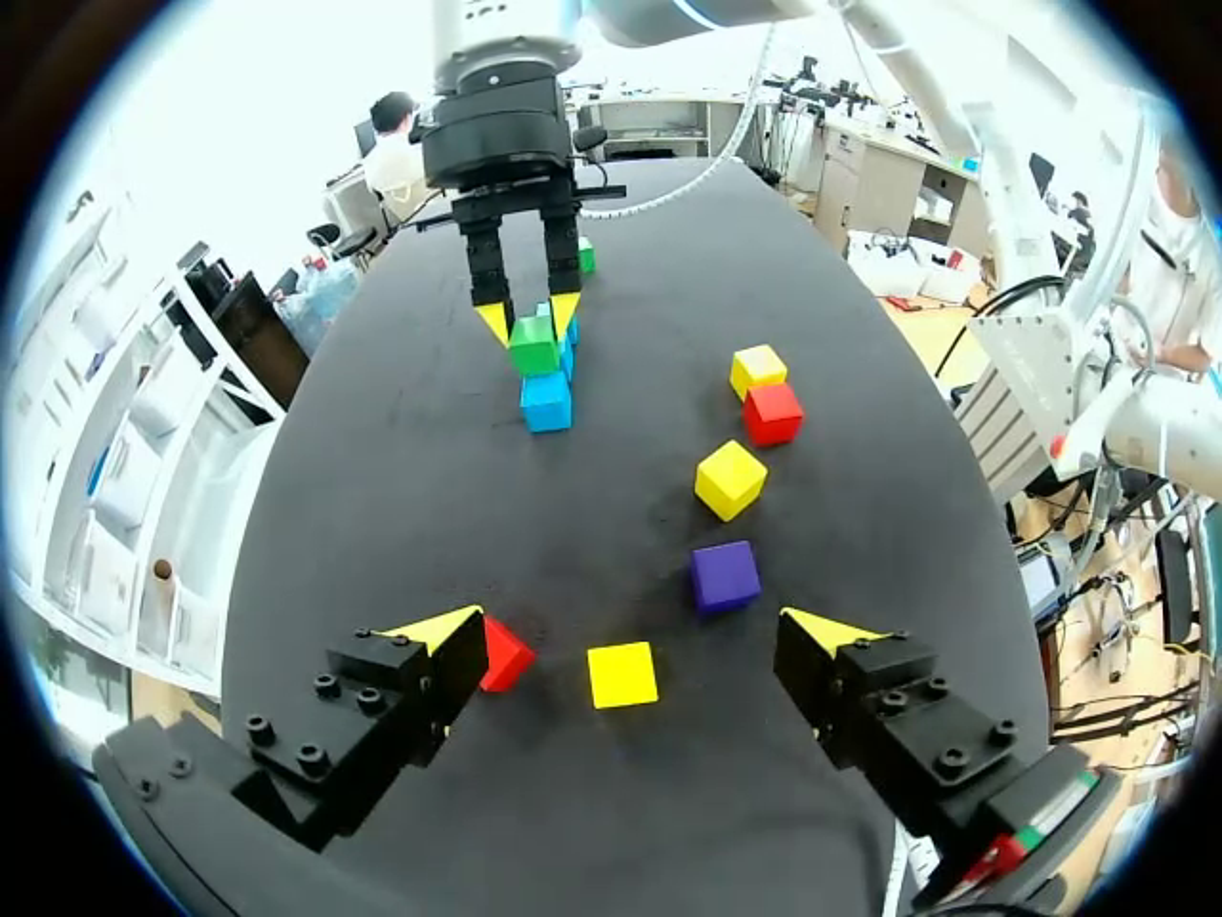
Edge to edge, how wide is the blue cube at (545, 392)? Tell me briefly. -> Something like 33 mm.
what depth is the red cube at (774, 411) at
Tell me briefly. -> 247 mm or so.
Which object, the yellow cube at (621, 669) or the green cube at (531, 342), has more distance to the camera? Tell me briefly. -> It would be the green cube.
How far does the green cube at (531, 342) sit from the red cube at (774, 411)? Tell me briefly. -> Straight line: 163 mm.
